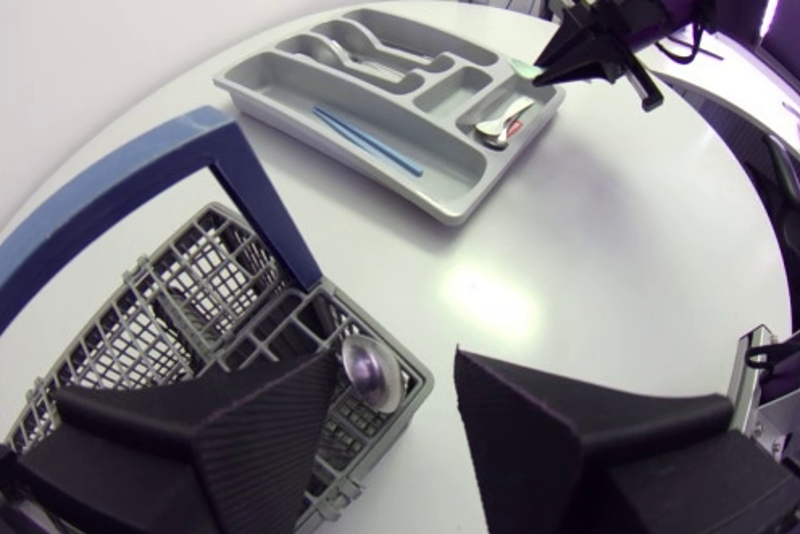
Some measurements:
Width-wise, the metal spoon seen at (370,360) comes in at 14 mm.
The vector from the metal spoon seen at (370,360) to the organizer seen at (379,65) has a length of 475 mm.
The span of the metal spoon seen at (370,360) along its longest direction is 25 mm.
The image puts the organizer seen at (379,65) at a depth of 464 mm.
